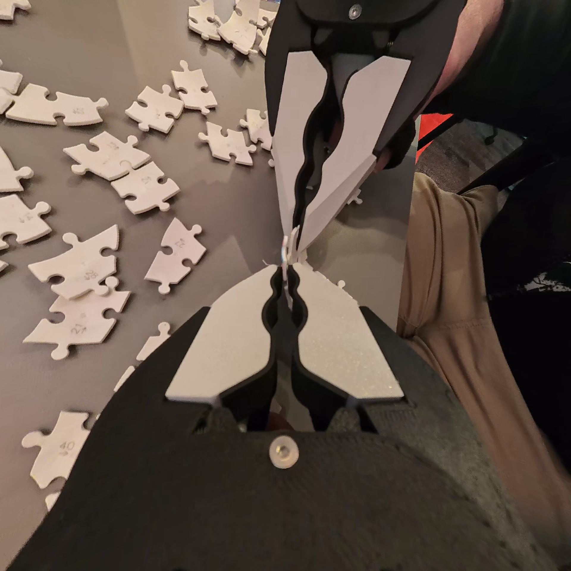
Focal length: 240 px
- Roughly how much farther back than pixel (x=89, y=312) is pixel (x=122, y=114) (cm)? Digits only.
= 3.4
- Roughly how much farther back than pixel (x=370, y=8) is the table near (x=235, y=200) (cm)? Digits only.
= 5.7
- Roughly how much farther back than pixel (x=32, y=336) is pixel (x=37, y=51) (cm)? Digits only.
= 3.4
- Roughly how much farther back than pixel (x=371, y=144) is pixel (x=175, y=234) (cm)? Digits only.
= 2.1
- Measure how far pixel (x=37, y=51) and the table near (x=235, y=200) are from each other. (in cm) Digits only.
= 13.5
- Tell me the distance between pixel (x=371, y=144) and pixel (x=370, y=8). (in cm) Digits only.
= 5.7
